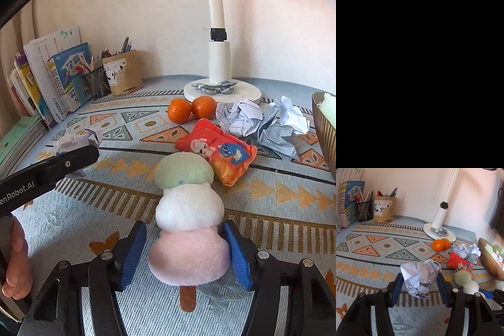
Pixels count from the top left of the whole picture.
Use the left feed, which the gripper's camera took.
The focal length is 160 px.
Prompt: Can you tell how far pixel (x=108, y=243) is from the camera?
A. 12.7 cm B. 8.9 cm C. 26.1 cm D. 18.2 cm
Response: A

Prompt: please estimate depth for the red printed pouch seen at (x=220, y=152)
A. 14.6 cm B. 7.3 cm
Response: A

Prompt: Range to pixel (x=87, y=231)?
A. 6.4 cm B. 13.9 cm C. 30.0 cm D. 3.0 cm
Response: B

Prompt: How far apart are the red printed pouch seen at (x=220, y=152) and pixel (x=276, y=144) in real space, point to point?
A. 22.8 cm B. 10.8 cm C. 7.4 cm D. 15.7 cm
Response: C

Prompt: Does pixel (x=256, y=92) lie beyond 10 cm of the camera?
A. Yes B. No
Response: A

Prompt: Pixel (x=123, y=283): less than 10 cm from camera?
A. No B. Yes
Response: B

